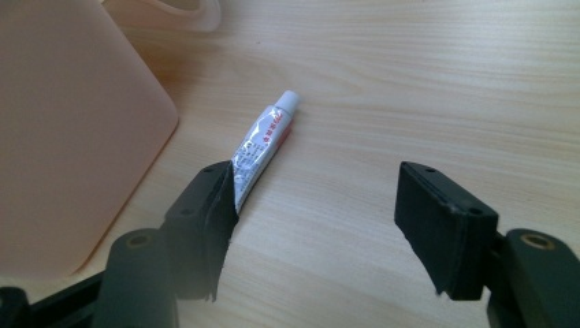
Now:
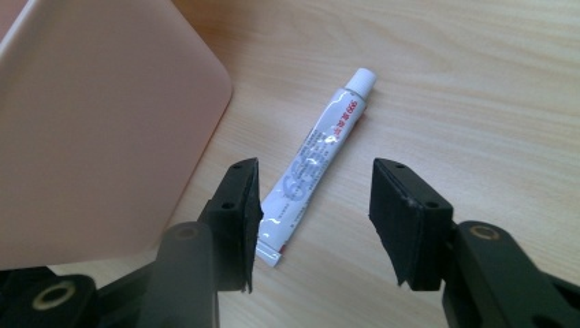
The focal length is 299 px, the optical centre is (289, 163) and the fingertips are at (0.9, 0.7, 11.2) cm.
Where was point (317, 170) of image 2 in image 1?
[249, 175]
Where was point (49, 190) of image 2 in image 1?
out of view
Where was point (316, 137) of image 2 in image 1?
[248, 145]
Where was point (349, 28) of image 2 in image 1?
[280, 69]
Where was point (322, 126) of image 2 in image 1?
[253, 136]
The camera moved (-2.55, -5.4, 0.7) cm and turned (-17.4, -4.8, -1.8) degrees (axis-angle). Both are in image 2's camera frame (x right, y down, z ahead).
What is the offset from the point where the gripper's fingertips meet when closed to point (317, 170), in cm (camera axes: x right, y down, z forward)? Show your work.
Same point in image 1: (249, 175)
Lens distortion: small
Corrected for the turn = (249, 175) rotated by (17.4, 4.8, 1.8) degrees = (275, 82)
Disparity in y = 82 - 170 = -88 px
Pixels from centre = 82 - 163 = -81 px
Depth = (focal length × move down - pixels from centre × move ahead) / disparity = (299 × (-5.4) - (-81) × 0.7) / (-88) = (-1614.6 - (-56.7)) / (-88) = -1557.9 / (-88) = 17.7 cm
Right of the camera = (x - centre x) × depth / focal length = (317 - 289) × 17.7 / 299 = 1.7 cm
Down from the camera = (y - centre y) × depth / focal length = (170 - 163) × 17.7 / 299 = 0.4 cm
From the fingertips = (right, down, depth) - fingertips = (1.7, 0.4, 17.7) - (0.9, 0.7, 11.2) = (0.8, -0.3, 6.5) cm
Between the fingers? no
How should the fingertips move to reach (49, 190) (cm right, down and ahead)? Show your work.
Same point in image 1: out of view, so can't triangulate
Estimated depth ≈ 12.3 cm
Right of the camera = (x - centre x) × depth / focal length = (49 - 289) × 12.3 / 299 = -9.9 cm
Down from the camera = (y - centre y) × depth / focal length = (190 - 163) × 12.3 / 299 = 1.1 cm
From the fingertips = (right, down, depth) - fingertips = (-9.9, 1.1, 12.3) - (0.9, 0.7, 11.2) = (-10.8, 0.4, 1.1) cm
Between the fingers? no
